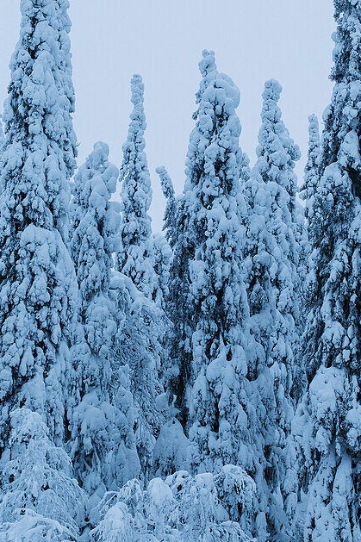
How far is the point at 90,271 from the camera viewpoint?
23.3 metres

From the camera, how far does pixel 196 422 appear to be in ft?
73.1

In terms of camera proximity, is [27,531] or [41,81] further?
[41,81]

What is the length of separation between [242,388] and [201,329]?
200 cm

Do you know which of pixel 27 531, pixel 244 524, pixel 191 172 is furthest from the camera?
pixel 191 172

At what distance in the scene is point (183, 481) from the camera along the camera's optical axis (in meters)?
8.40

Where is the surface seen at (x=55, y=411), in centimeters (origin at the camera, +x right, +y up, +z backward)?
(-309, -345, -2002)

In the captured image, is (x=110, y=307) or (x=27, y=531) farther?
(x=110, y=307)

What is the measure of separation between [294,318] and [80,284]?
12.0 metres

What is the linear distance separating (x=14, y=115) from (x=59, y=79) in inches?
63.7

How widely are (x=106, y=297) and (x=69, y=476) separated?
13762mm

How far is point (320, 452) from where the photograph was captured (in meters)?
19.8

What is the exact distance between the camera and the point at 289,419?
27886mm

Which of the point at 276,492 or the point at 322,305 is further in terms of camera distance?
the point at 276,492

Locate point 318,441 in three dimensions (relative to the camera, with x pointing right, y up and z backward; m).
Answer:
(3.29, -4.05, -19.44)

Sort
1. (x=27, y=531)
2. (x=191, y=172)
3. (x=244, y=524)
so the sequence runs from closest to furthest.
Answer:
(x=27, y=531) → (x=244, y=524) → (x=191, y=172)

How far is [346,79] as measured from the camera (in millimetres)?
20549

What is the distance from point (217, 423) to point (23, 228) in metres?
7.43

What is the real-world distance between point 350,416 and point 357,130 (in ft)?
23.6

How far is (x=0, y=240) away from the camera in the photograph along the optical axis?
69.1 feet

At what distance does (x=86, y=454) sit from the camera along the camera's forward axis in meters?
22.0

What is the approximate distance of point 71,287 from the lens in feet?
68.7

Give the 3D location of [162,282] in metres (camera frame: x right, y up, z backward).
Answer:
(-1.04, -0.62, -45.82)
